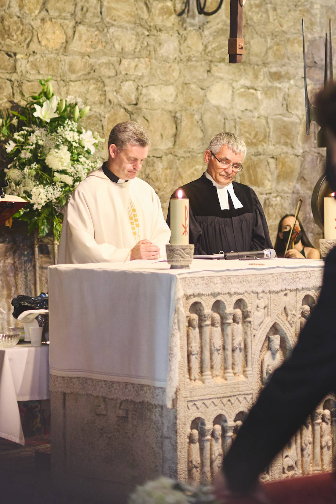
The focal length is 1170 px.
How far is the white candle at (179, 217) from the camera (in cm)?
472.5
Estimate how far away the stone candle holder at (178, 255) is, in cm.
461.2
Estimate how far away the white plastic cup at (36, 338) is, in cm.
594.5
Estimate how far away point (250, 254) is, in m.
5.76
